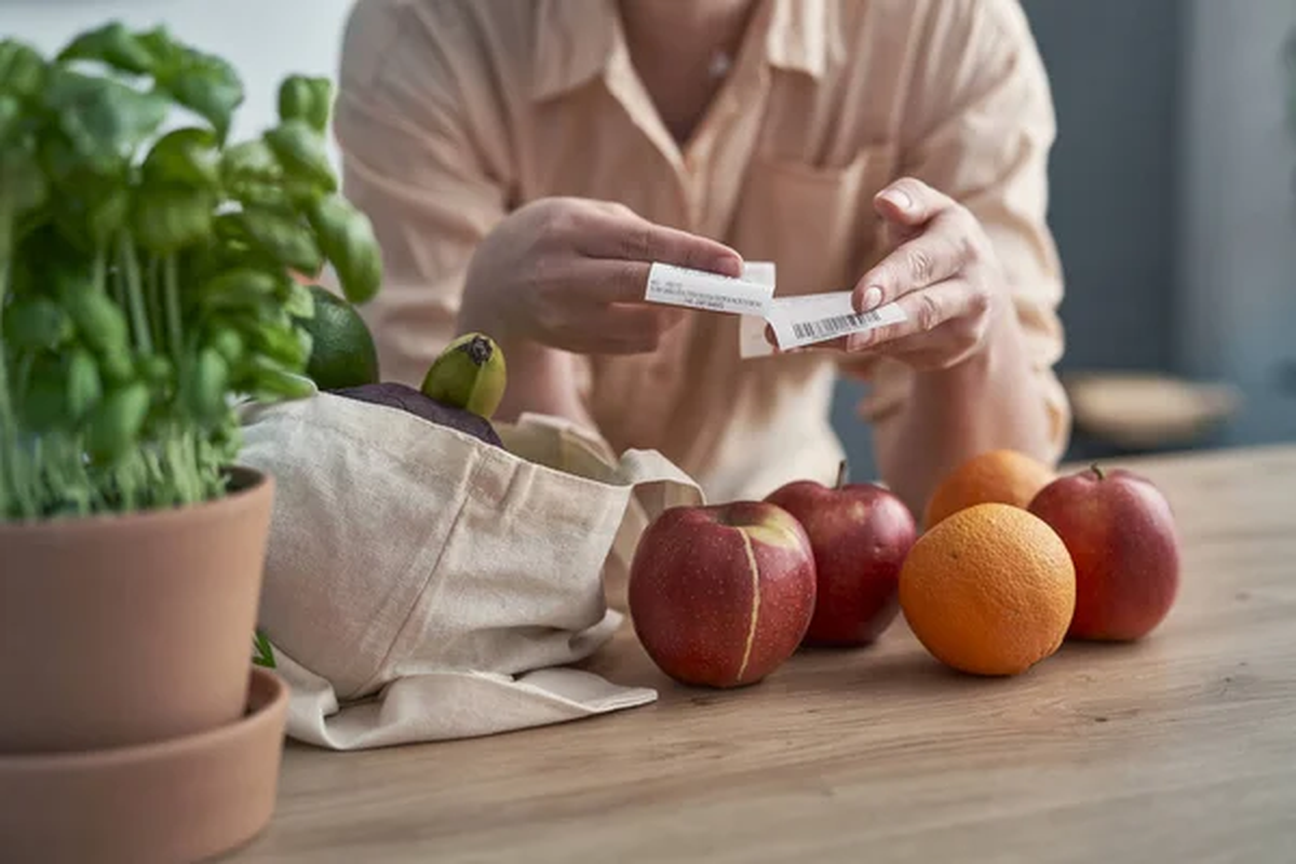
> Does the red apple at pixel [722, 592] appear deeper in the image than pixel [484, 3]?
no
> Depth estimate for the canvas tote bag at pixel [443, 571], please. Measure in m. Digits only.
0.959
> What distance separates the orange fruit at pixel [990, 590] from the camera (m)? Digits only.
1.003
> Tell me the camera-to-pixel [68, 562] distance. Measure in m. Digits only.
0.801
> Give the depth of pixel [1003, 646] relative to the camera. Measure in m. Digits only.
1.005
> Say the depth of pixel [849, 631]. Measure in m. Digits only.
1.064
